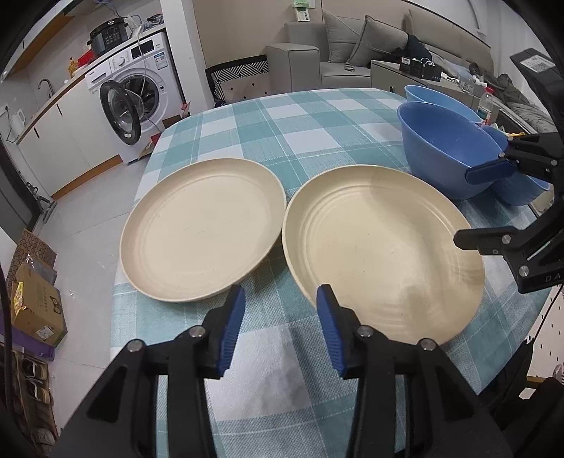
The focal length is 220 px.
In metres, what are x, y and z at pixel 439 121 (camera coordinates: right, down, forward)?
(0.244, -0.174, 0.232)

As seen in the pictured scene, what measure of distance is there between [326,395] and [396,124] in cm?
46.5

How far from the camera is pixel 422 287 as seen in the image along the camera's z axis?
0.525 ft

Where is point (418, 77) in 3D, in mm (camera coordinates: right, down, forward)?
(549, -625, 557)

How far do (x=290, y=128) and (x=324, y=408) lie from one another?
15.90 inches

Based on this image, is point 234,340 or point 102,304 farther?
point 102,304

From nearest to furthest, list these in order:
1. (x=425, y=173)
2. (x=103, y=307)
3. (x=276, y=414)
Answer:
(x=276, y=414)
(x=425, y=173)
(x=103, y=307)

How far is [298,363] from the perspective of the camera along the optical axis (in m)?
0.145

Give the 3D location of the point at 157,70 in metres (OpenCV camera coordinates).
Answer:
(-0.752, -0.994, 0.868)

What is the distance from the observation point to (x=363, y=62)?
44.03 inches

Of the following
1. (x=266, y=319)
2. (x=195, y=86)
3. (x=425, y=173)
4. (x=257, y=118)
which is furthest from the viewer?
(x=195, y=86)

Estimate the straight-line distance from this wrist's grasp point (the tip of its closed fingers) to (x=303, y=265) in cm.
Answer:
4.8

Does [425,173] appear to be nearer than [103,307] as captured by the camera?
Yes

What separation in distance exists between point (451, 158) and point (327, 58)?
1.816 metres

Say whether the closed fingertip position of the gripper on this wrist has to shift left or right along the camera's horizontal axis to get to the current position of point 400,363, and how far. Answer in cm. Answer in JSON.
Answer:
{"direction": "right", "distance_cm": 4.5}

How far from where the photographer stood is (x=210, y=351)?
0.225ft

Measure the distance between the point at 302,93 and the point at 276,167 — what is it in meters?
0.359

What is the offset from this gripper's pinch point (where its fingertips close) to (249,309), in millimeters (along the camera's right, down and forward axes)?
(-26, 29, 45)

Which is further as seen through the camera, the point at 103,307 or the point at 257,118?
the point at 103,307

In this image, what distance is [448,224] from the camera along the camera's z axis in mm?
184

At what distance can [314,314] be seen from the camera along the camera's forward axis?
16.7 cm

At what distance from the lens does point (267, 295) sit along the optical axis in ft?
0.596

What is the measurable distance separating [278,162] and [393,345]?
0.274m

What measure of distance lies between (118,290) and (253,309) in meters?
0.166

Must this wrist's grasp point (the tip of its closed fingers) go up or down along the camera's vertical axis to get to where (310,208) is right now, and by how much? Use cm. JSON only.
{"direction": "up", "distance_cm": 6.0}

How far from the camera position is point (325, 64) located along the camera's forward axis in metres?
1.202

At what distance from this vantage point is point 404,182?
218 mm
